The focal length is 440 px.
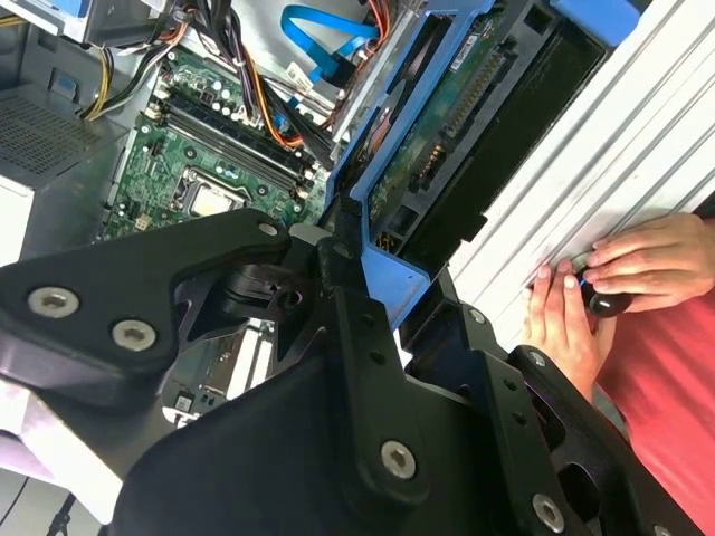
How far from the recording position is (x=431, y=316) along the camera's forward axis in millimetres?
137

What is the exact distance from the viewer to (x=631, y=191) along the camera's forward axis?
1.538 ft

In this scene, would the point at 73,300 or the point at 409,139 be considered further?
the point at 409,139

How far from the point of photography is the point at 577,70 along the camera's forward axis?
0.329 feet

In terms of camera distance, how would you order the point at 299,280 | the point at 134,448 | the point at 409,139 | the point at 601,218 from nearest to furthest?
the point at 134,448 < the point at 299,280 < the point at 409,139 < the point at 601,218

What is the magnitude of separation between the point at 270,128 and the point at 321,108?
0.045 metres

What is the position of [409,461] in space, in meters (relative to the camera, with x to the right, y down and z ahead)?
(0.008, 0.030, 0.066)

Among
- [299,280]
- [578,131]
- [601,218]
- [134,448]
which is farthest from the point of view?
[601,218]

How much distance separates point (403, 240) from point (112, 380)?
0.280 ft

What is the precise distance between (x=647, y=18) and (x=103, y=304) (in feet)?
1.606

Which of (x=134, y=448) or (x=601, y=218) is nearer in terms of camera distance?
(x=134, y=448)

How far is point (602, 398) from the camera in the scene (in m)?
0.689

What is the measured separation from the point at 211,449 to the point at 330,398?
0.074ft

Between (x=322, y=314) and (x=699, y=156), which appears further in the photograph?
(x=699, y=156)

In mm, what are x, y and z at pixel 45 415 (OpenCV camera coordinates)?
(-46, 22, 65)

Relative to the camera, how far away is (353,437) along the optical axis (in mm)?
66

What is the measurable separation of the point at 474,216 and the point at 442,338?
36 millimetres

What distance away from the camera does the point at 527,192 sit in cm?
47.0

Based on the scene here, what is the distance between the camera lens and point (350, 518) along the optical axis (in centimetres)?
6.3

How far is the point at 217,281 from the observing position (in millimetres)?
101

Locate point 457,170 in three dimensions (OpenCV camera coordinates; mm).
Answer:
(27, -25, 117)

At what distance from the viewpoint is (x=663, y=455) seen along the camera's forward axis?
1.858ft

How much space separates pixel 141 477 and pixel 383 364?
1.68 inches
